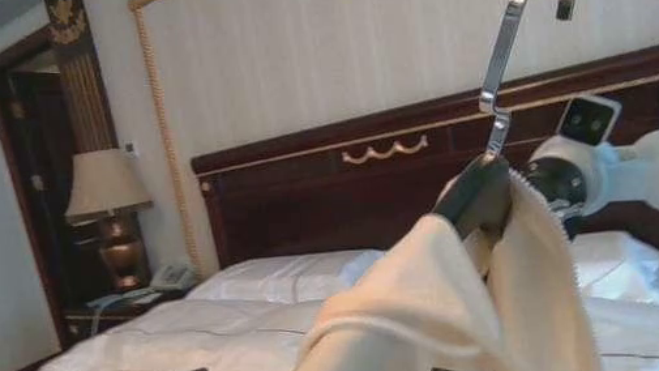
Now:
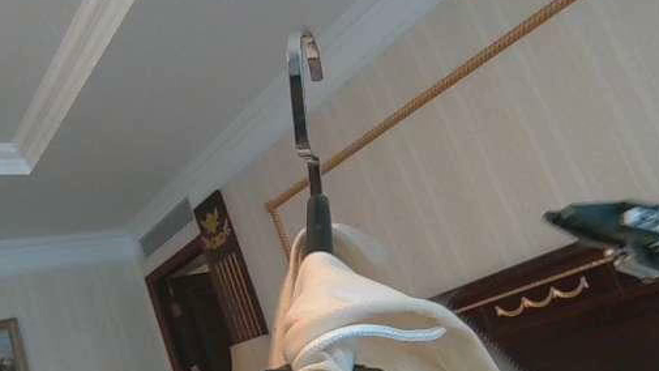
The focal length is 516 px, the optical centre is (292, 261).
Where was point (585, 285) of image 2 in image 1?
[424, 143]
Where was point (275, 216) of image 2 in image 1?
[139, 18]
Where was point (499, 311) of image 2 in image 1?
[345, 157]
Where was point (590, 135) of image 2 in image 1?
out of view
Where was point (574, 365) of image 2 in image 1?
[399, 215]
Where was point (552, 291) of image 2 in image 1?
[395, 145]
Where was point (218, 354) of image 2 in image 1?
[64, 167]
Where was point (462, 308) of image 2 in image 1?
[312, 150]
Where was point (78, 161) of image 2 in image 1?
out of view
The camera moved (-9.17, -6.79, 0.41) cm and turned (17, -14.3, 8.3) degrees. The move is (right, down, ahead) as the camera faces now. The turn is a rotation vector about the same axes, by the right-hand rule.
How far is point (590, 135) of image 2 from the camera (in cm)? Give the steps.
Same point in image 1: out of view, so can't triangulate
Depth ≈ 173.1 cm
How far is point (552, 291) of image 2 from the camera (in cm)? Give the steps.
Same point in image 1: (395, 145)
Lens distortion: small
Corrected for the turn = (395, 145) rotated by (-17, 14.3, -8.3) degrees = (526, 273)
Shift in x = 526 - 552 = -26 px
Pixels from centre = 526 - 292 = 234 px
Depth = (focal length · move right - pixels from centre · move ahead) / shift = (516 · (-9.17) - 234 · 0.41) / (-26) = (-4731.72 - 95.94) / (-26) = -4827.66 / (-26) = 185.7 cm
